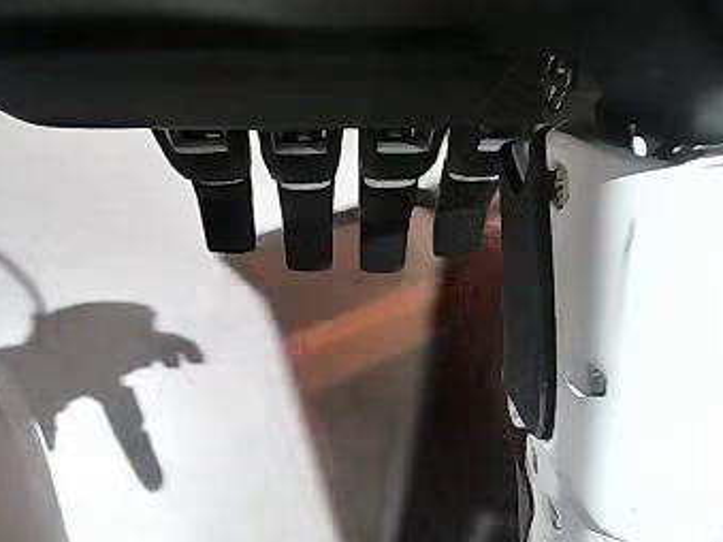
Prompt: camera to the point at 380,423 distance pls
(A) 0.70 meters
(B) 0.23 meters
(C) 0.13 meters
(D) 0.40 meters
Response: (A) 0.70 meters

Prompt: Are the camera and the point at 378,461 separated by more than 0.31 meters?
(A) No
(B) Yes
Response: (B) Yes

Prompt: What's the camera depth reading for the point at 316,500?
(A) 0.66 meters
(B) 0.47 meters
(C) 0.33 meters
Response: (A) 0.66 meters

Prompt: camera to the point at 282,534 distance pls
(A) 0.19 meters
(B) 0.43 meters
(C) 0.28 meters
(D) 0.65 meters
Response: (D) 0.65 meters

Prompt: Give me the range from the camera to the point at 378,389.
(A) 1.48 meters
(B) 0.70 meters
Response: (B) 0.70 meters

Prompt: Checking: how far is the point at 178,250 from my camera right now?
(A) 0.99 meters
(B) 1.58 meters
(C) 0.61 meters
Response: (C) 0.61 meters

